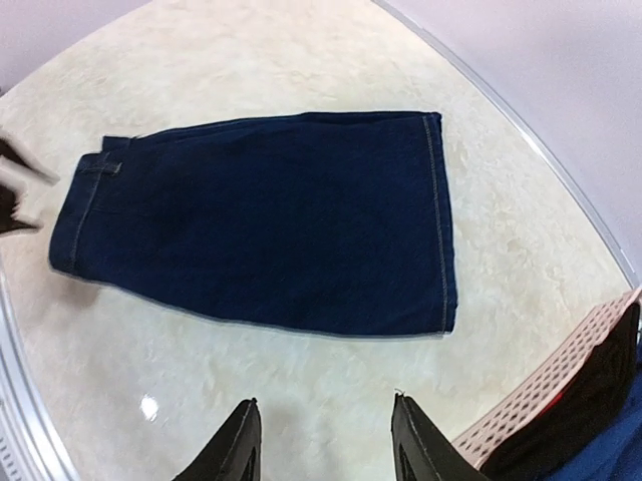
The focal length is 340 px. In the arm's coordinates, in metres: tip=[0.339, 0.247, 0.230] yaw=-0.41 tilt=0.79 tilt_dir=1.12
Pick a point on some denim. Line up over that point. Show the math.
Denim: at (306, 220)
Spot straight below the gripper: (316, 378)
Gap right in the image ≈ -0.007 m
Gap up in the image ≈ 0.153 m
Image right, in the arm's axes = (cos(yaw), sin(yaw)) = (cos(-0.41), sin(-0.41)) = (0.917, -0.399)
Image up, in the arm's axes = (-sin(yaw), cos(yaw)) = (0.399, 0.917)
Move = gap right · image right + gap up · image up = -0.007 · (0.917, -0.399) + 0.153 · (0.399, 0.917) = (0.055, 0.143) m
Target = tip + move = (0.339, 0.247) + (0.055, 0.143) = (0.394, 0.390) m
Length of the move = √(0.055² + 0.143²) = 0.153 m
Lined up before moving (within 0.02 m)? 0.153 ≥ 0.02, so no
